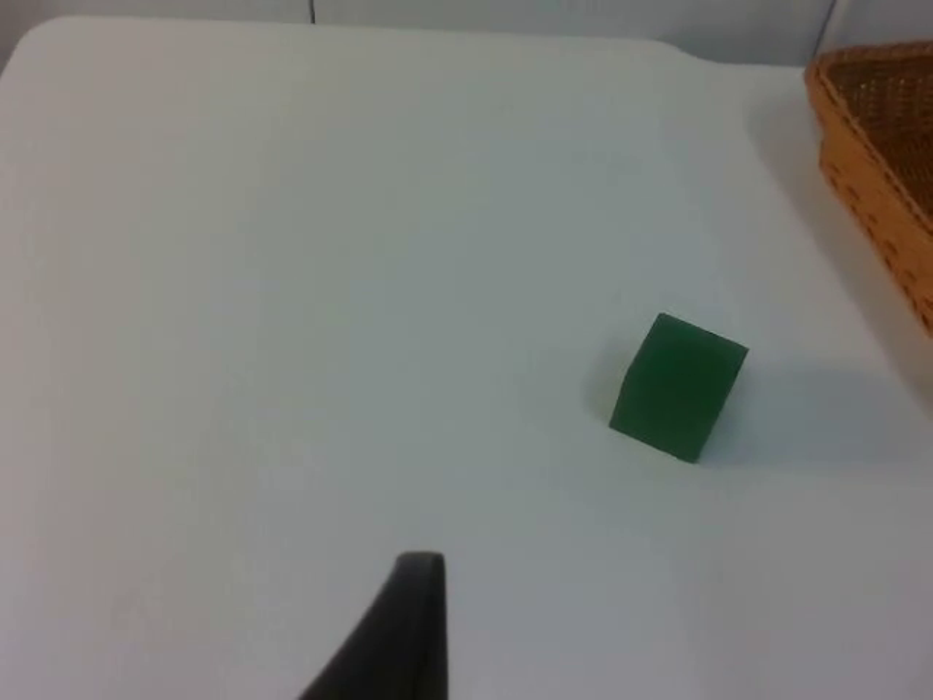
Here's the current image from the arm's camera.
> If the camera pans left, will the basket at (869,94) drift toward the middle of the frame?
no
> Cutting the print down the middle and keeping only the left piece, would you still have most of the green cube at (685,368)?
no
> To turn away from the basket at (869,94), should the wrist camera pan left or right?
left
